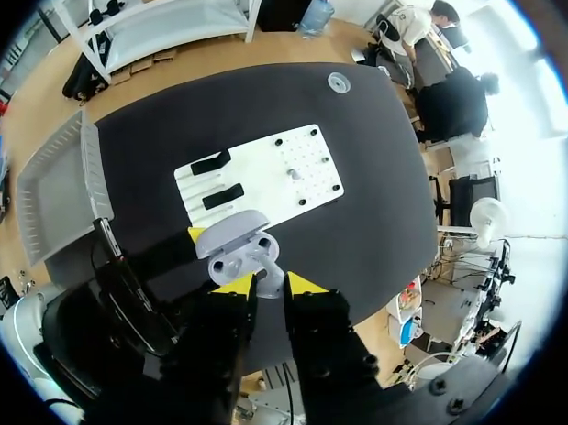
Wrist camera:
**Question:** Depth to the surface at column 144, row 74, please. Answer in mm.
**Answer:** 833 mm

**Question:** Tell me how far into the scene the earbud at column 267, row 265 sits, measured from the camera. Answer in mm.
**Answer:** 108 mm

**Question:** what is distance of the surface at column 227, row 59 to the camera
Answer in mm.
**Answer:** 1007 mm

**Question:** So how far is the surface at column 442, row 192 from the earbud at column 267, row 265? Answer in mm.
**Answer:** 2478 mm

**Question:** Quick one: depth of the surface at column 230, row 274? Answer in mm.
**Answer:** 120 mm

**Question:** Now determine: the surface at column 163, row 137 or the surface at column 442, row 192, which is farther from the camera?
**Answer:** the surface at column 442, row 192

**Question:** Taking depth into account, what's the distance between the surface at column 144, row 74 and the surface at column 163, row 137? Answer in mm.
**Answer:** 1249 mm

